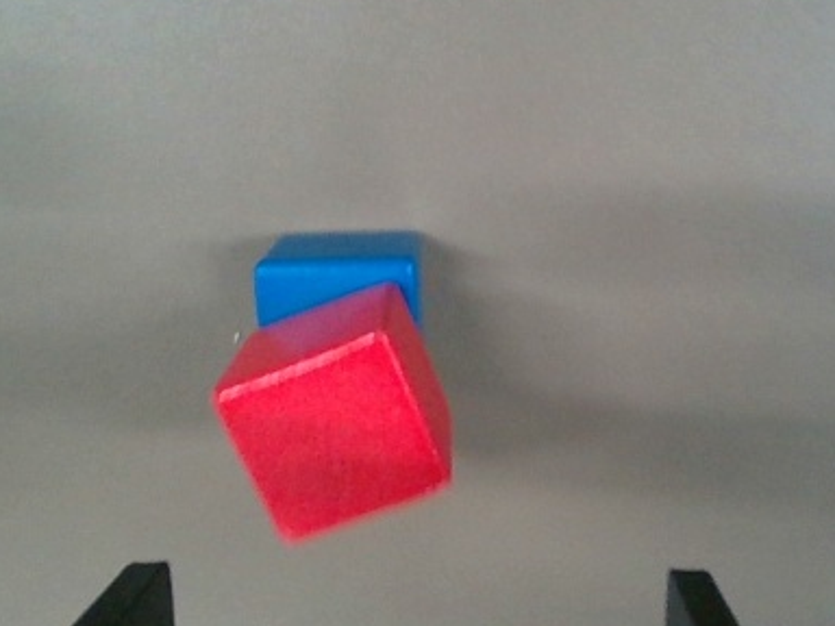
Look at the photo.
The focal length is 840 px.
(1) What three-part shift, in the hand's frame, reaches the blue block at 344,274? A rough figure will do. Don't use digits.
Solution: thirty-one millimetres to the left, fifty-one millimetres up, one hundred three millimetres forward
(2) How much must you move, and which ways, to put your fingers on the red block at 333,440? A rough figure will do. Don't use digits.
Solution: twenty-eight millimetres to the left, twelve millimetres up, sixty millimetres forward
